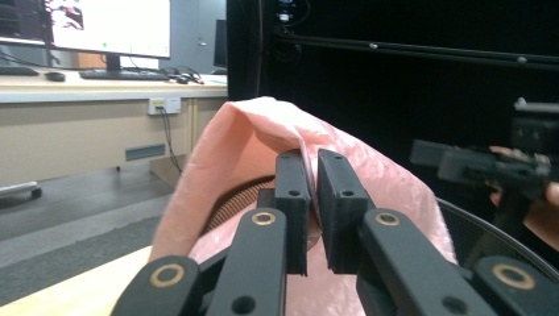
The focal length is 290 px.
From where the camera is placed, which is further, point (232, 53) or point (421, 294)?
point (232, 53)

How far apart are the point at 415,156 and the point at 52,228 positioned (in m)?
1.769

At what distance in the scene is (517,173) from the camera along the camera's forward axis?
0.812 ft

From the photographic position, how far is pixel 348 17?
1.248 m

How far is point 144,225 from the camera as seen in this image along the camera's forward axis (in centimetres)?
156.2

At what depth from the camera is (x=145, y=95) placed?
143.9cm

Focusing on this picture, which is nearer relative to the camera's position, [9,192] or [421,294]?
[421,294]

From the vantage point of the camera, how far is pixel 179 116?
161.4 cm

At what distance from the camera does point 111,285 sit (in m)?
0.453

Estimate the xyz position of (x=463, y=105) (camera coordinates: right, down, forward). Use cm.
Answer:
(65.4, -18.6, 101.5)

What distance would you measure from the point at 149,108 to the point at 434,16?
1.334 meters

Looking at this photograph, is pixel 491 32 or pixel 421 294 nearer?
pixel 421 294

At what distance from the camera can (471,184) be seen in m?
0.256

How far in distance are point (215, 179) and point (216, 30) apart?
2397mm

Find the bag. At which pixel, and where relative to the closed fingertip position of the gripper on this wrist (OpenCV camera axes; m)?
[244, 132], offset (-0.028, -0.021, 0.037)

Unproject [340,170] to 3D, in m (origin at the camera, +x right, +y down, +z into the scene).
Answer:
(0.020, 0.004, 0.094)

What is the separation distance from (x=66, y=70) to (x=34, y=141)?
0.538 m

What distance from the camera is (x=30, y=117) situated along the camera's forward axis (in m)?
1.155
